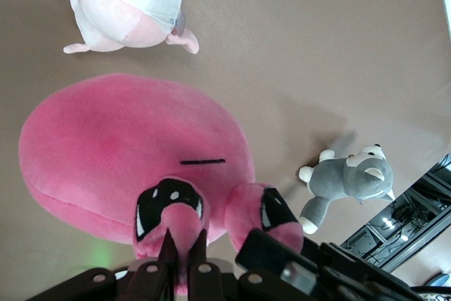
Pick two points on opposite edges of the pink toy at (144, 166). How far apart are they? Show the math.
Real size: about 16.7 cm
Endpoints: (19, 153), (253, 178)
Apparent size = sqrt((253 - 19)^2 + (178 - 153)^2) = 235 px
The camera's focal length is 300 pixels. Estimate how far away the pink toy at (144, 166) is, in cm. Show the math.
Depth = focal length * real size / apparent size = 300 * 16.7 / 235 = 21.3 cm
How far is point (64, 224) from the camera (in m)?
0.592
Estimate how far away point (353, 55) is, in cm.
63.1
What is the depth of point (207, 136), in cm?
21.3
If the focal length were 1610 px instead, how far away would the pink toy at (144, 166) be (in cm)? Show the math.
Depth = focal length * real size / apparent size = 1610 * 16.7 / 235 = 114.4 cm
